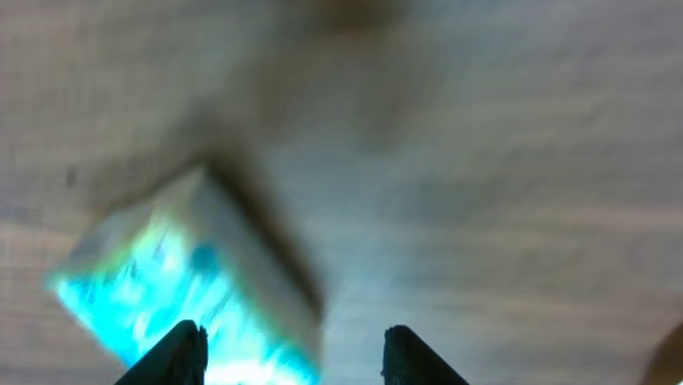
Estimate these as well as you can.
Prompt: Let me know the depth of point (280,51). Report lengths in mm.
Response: About 113 mm.

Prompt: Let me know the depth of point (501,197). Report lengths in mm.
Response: About 132 mm.

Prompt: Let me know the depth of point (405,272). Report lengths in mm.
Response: About 144 mm.

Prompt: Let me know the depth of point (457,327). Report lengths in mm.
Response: About 154 mm.

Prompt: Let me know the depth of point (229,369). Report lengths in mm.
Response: About 119 mm.

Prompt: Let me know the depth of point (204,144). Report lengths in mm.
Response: About 125 mm.

